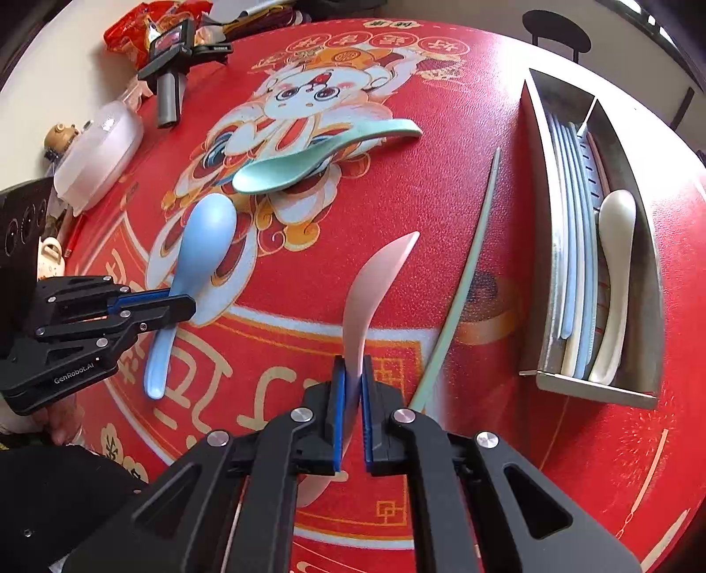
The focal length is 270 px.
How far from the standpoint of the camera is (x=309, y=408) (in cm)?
8.8

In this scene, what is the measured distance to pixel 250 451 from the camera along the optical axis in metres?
0.069

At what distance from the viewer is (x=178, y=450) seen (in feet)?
0.479

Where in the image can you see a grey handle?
(170, 76)

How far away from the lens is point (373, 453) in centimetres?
7.0

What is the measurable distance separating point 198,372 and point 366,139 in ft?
0.664

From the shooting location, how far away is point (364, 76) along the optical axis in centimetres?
23.0

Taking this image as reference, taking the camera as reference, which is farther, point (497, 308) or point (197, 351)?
point (197, 351)

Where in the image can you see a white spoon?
(616, 273)

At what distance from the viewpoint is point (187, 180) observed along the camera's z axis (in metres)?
0.228

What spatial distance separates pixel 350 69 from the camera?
240 mm

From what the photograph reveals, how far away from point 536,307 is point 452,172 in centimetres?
10.9

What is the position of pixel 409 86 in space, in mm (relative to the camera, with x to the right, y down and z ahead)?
(59, -209, 211)

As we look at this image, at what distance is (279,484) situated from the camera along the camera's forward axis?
0.053 meters

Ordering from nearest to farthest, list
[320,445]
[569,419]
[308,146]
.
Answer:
1. [320,445]
2. [569,419]
3. [308,146]

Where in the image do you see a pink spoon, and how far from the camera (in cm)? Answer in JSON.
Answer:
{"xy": [375, 278], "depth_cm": 10.9}

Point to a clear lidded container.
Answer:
(97, 154)

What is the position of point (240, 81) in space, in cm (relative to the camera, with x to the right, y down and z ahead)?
(-16.5, -31.6, 28.9)

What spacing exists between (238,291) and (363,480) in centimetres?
14.2

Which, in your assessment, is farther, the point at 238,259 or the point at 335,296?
the point at 238,259

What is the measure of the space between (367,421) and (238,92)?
405 millimetres

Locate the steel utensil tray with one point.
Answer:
(649,282)

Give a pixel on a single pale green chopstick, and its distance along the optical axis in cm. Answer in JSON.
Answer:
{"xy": [468, 282], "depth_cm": 14.1}
